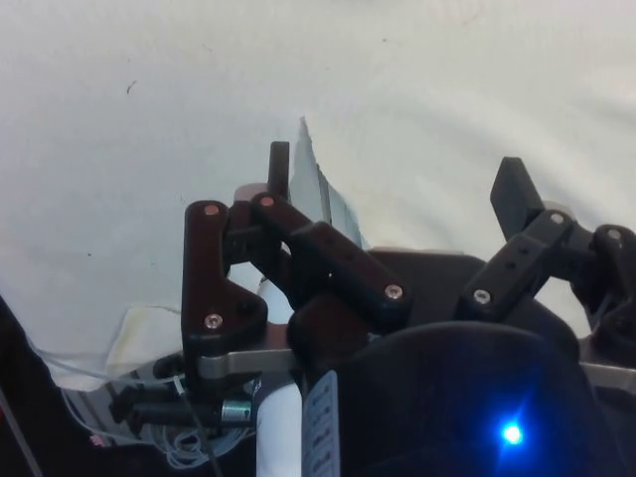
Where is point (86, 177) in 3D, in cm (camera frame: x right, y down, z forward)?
(-22.9, -7.0, 59.9)

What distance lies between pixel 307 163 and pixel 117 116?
0.594ft

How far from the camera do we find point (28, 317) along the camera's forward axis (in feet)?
2.376

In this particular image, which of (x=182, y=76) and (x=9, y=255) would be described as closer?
(x=182, y=76)

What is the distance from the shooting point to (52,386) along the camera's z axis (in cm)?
91.0

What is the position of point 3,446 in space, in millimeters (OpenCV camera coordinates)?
(-526, 329, 1013)

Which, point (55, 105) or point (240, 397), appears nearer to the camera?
point (55, 105)

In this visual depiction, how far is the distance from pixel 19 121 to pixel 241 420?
0.474 meters

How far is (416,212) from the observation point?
654 millimetres

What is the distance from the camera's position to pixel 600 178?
0.637 meters

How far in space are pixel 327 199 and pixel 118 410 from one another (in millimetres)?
459

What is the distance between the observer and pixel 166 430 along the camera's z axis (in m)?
0.891

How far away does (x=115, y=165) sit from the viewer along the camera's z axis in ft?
1.940

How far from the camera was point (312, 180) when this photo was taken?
612 mm

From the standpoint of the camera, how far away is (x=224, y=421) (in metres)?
0.825

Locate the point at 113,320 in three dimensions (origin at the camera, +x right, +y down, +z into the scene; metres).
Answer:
(-0.250, 0.087, 0.737)

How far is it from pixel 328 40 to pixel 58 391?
2.245ft

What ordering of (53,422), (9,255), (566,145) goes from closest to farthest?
(566,145), (9,255), (53,422)

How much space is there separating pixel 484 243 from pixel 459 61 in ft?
0.746

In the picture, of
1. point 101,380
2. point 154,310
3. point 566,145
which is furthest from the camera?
point 101,380

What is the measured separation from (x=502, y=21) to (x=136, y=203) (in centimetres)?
38.8

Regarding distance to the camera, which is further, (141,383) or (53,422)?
(53,422)

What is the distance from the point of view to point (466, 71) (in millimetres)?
549
